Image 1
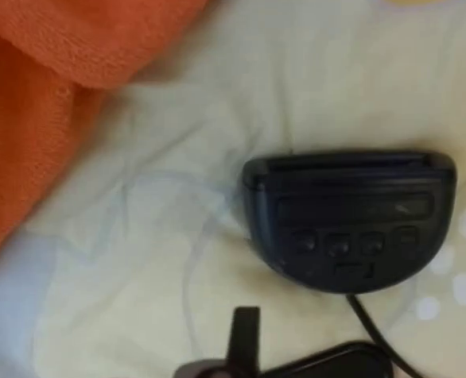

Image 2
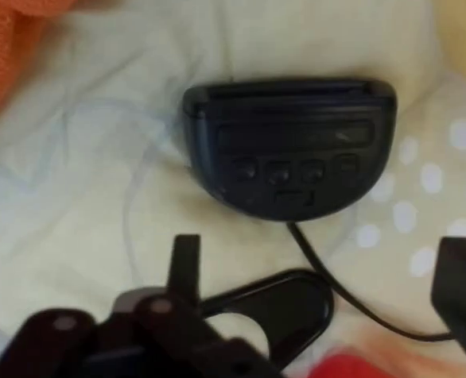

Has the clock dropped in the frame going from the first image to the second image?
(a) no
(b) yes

a

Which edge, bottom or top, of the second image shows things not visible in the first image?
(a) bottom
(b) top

a

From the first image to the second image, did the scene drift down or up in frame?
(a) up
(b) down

a

